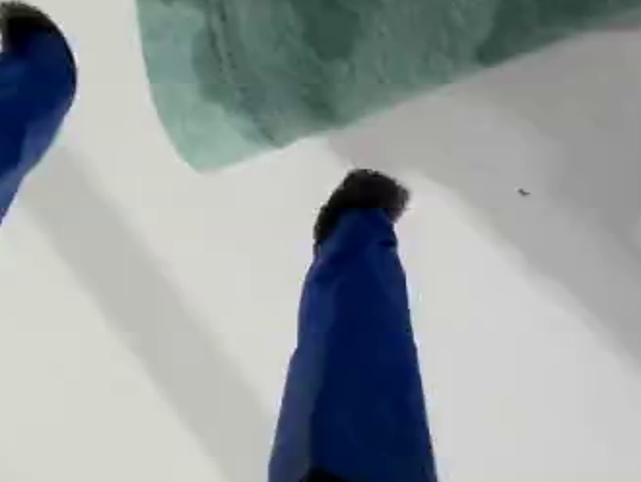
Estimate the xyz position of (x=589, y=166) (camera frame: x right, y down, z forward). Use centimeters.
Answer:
(4.4, -1.2, 15.6)

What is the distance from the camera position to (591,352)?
173 mm

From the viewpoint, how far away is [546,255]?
16.7cm

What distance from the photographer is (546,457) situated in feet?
0.628

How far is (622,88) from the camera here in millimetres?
148

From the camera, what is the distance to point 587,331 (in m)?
0.171

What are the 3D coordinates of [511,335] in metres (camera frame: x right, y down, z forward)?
(0.036, 0.018, 0.180)

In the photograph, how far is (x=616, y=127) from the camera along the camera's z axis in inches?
5.96

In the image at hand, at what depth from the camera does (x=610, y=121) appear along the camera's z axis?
15.1 centimetres

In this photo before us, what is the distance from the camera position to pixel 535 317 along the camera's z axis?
0.175 m

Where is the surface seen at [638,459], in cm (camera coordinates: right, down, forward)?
(6.0, 4.2, 18.0)

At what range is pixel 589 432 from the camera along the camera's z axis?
182 millimetres
